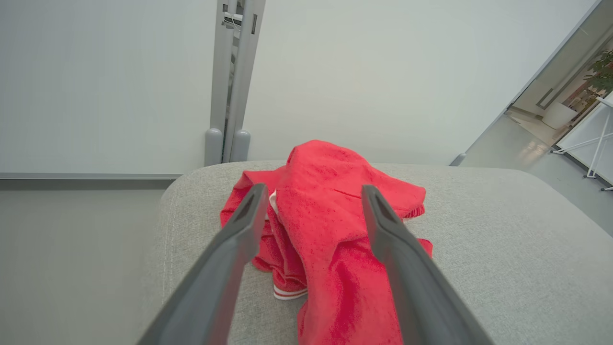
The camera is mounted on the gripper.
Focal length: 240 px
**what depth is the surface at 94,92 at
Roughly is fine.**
44 cm

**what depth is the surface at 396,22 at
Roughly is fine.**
53 cm

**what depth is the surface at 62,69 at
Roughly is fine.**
40 cm

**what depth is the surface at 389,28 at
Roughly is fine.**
53 cm

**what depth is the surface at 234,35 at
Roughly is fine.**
46 cm

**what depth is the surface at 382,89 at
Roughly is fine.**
65 cm

